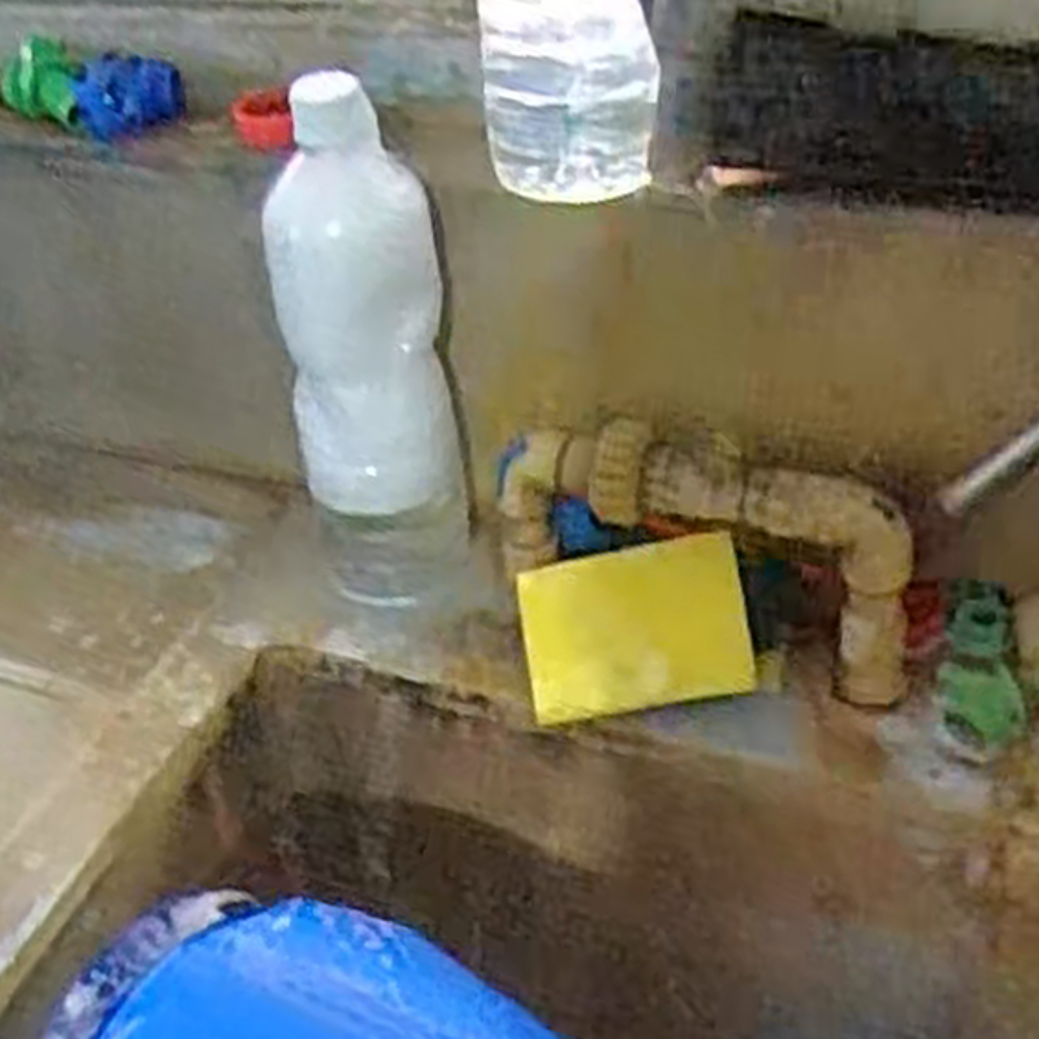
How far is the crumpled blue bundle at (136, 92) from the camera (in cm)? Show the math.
Edge pixels: (74, 98), (185, 98)
Real size ~ 5.8 cm
Apparent size = 185 - 74 = 111 px
Focal length ~ 1480 px
Distance from the camera = focal length * real size / apparent size = 1480 * 5.8 / 111 = 77.3 cm
